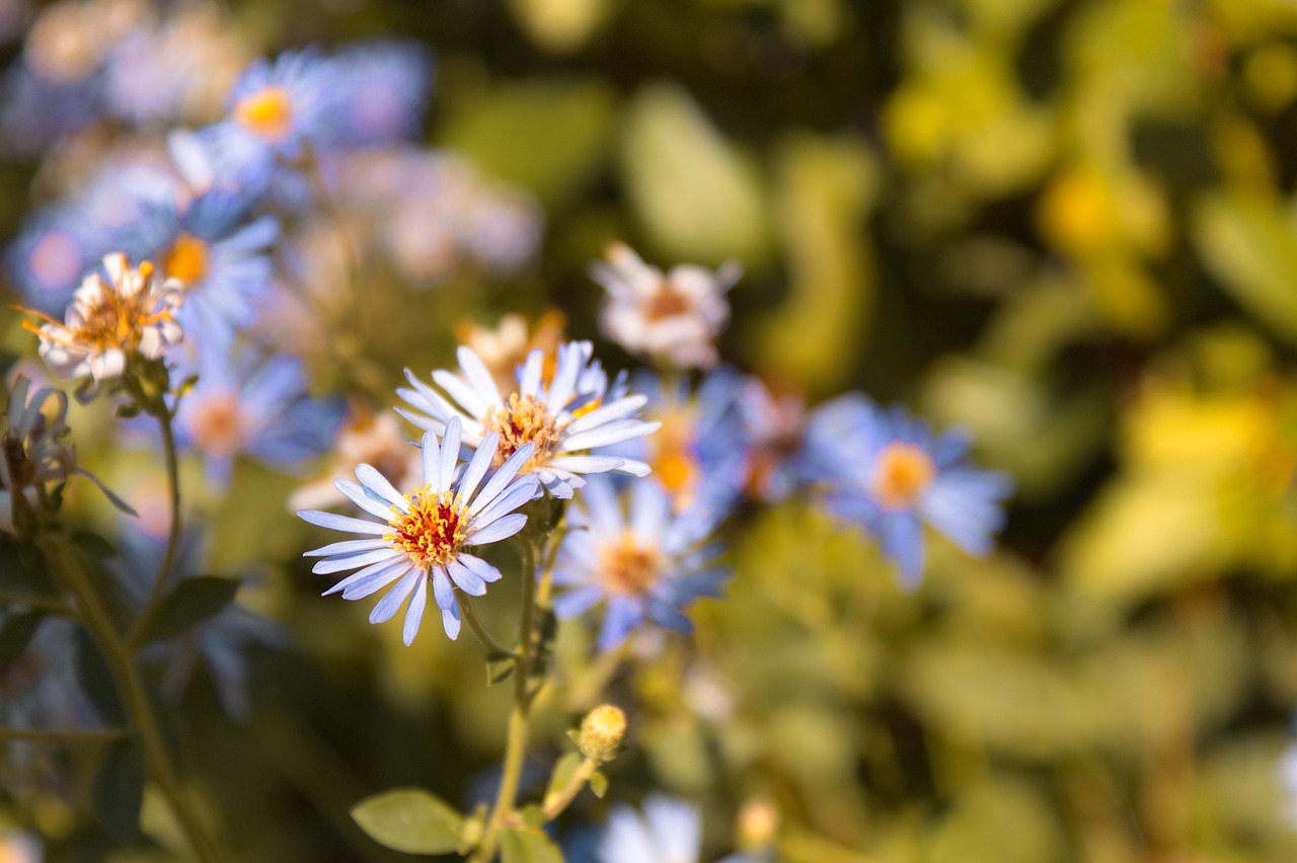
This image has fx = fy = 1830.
1. What distance separates the orange flower center at (x=430, y=528) from the camera? Measure in mm. A rough figure will do.
208 mm
2. Next, the distance between the green leaf at (x=410, y=820) and the spot at (x=646, y=500). Measure in mm. A rough figure will do.
68 mm
3. Please estimate how far the spot at (x=175, y=228) lies from the spot at (x=893, y=485). Measure in mm. A rough figure will do.
120 mm
4. Give the depth of the spot at (x=646, y=500) relative to the camera. Measure in mm. A rough figure will do.
272 mm
5. What's the extra depth of the spot at (x=760, y=481) beyond the green leaf at (x=410, y=820)? Measure in mm. A rough figure will do.
70 mm
6. quick q: the spot at (x=175, y=228) farther from cam than the spot at (x=893, y=485)? Return a boolean.
False
7. How far is the spot at (x=760, y=481) to the orange flower center at (x=430, y=528)? Measure in mm. A rough figure will do.
96 mm
